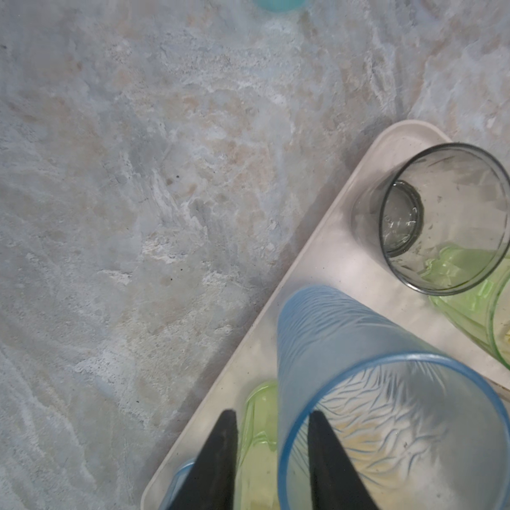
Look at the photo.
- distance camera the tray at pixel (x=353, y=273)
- 23.2 centimeters
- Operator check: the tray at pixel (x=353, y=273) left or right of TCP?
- right
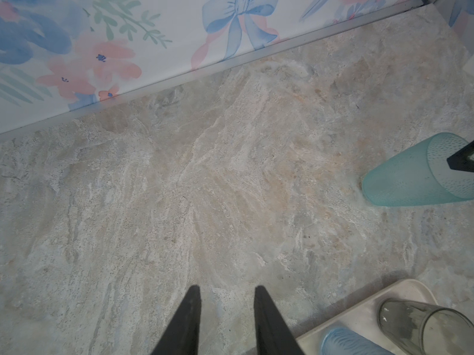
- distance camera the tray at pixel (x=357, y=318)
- 29.9 centimeters
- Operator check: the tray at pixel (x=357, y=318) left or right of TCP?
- right
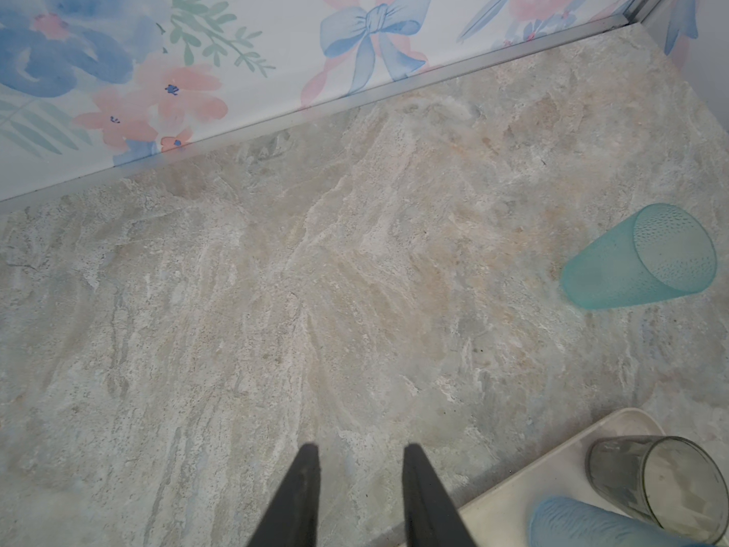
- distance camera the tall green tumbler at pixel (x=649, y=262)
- 29.8 centimeters
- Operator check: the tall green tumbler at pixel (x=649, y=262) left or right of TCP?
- right
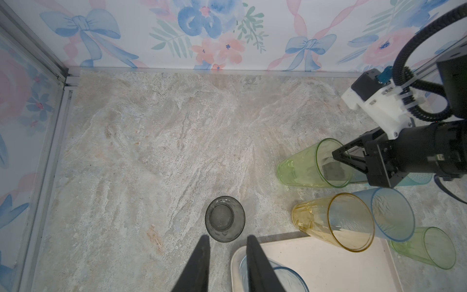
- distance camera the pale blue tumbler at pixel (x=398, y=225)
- 29.6 centimeters
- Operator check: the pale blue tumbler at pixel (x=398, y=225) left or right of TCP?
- right
